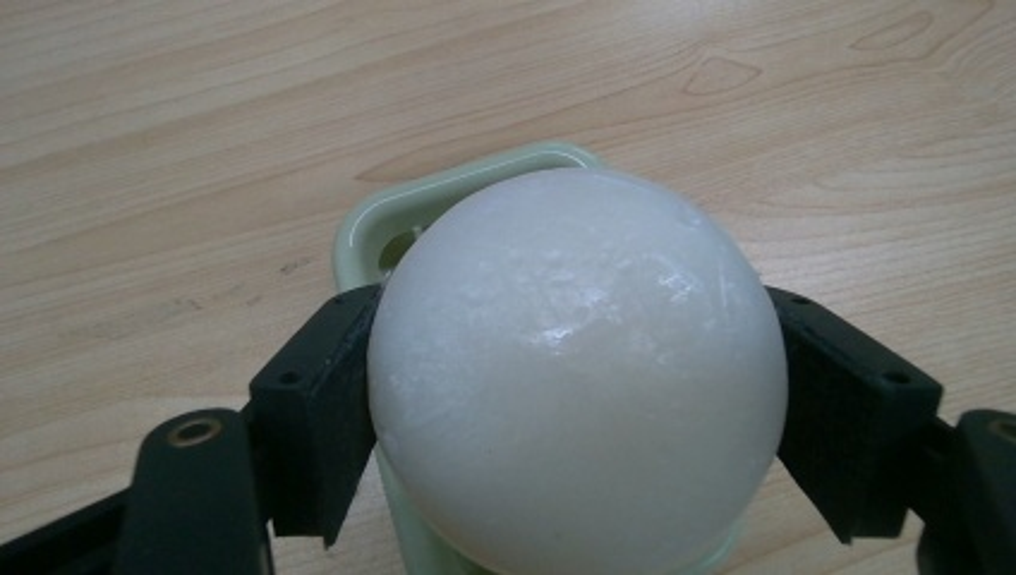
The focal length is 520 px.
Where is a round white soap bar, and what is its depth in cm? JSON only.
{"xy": [581, 370], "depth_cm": 6.7}
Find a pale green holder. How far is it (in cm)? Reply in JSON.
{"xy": [386, 221], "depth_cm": 15.2}
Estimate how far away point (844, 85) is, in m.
0.194
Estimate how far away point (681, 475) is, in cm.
6.8
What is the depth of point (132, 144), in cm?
19.3
